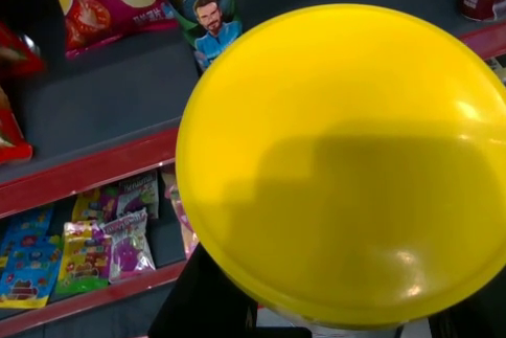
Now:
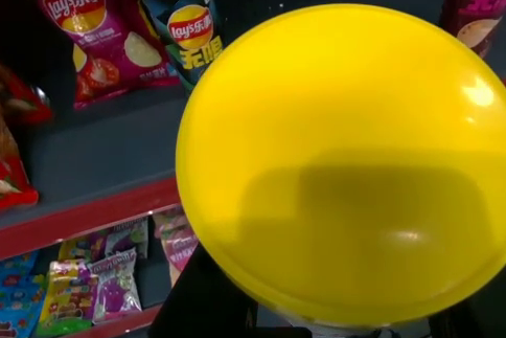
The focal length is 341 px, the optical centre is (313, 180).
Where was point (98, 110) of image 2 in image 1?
[92, 58]
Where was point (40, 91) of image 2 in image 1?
[28, 40]
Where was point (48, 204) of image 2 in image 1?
[44, 158]
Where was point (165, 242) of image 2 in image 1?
[175, 202]
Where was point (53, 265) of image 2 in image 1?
[67, 226]
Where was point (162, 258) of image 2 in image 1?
[173, 219]
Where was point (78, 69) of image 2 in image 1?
[66, 12]
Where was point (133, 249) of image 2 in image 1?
[144, 210]
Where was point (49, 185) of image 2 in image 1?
[44, 139]
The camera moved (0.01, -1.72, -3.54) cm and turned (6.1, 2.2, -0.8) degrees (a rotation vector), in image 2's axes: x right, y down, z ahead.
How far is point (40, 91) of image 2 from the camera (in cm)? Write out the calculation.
Match in image 1: (28, 40)
Lens distortion: too large to triangulate
Estimated depth ~ 49.4 cm
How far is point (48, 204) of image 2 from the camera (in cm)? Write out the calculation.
Match in image 1: (44, 158)
Lens distortion: too large to triangulate
Estimated depth ~ 39.5 cm
